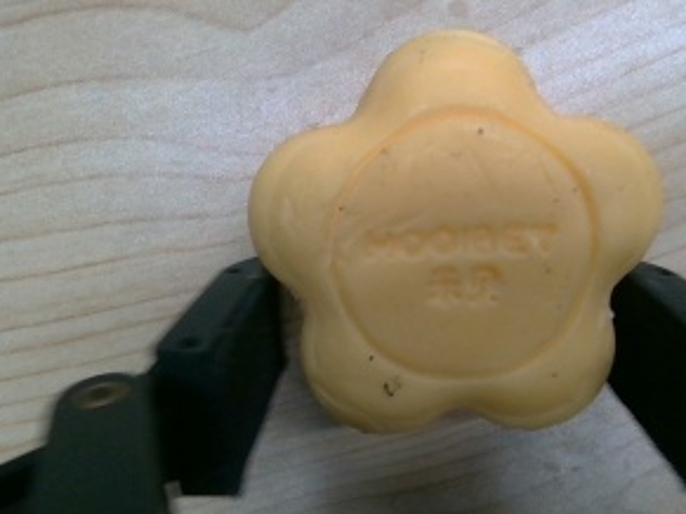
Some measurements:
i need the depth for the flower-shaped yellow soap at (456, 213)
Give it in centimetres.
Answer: Depth: 6.5 centimetres.
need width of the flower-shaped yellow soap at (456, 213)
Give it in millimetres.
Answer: Close to 54 millimetres.
